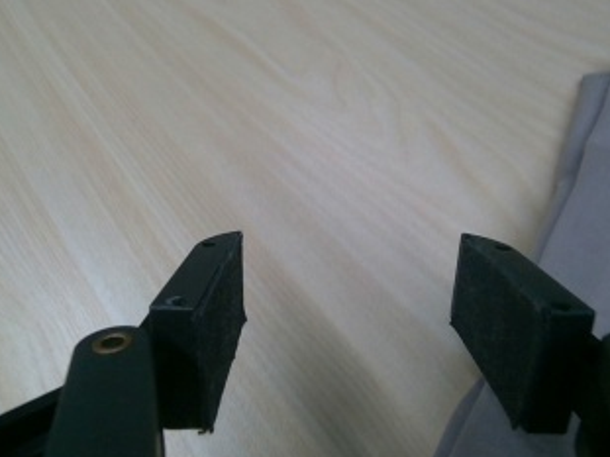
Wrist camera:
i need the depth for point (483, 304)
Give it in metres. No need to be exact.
0.09 m.
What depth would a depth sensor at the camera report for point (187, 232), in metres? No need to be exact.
0.16 m.
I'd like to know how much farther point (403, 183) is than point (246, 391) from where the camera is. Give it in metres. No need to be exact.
0.04 m.
